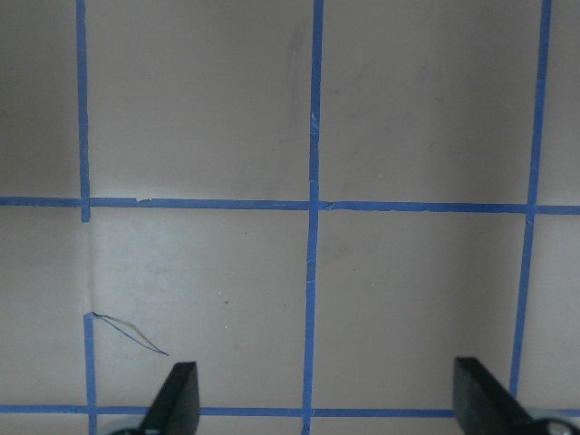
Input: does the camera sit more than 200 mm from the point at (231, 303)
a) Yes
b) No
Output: a) Yes
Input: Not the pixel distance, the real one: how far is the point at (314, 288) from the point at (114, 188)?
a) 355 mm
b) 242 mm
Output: b) 242 mm
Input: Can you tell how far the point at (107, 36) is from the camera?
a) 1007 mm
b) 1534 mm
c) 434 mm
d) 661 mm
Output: c) 434 mm
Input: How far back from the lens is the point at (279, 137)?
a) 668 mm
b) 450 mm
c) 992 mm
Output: b) 450 mm
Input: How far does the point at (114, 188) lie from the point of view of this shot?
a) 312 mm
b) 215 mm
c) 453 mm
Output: c) 453 mm
